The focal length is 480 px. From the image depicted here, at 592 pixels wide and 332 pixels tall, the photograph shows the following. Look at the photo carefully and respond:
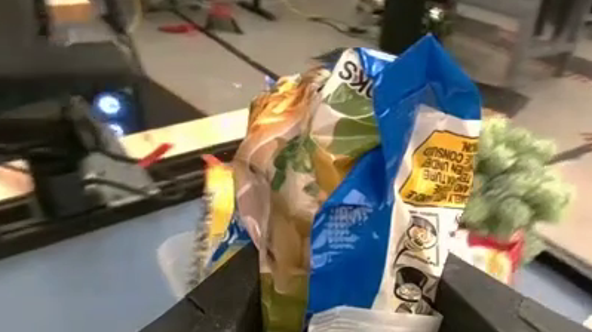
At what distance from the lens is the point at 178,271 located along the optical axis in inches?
14.34

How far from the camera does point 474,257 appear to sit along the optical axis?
0.960ft

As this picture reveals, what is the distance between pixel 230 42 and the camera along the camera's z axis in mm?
3623

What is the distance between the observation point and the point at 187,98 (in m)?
2.727

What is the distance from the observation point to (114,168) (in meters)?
0.482

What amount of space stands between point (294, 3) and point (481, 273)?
4794 millimetres

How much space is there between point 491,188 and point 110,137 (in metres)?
0.351

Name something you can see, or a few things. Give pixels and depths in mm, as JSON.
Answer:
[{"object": "packet", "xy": [352, 215], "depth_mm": 73}]

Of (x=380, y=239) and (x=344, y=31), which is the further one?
(x=344, y=31)

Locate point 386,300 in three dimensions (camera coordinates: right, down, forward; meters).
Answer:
(0.014, 0.020, 0.072)

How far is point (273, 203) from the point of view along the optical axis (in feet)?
0.274

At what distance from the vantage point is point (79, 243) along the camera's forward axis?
467 millimetres

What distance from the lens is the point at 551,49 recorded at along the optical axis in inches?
133.34

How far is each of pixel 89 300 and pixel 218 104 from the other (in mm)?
2316

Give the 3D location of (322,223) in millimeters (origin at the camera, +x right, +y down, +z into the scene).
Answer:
(4, 9, 74)

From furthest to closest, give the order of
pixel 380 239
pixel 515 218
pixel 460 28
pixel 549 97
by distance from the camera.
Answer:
pixel 460 28, pixel 549 97, pixel 515 218, pixel 380 239

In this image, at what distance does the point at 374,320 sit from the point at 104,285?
401 millimetres
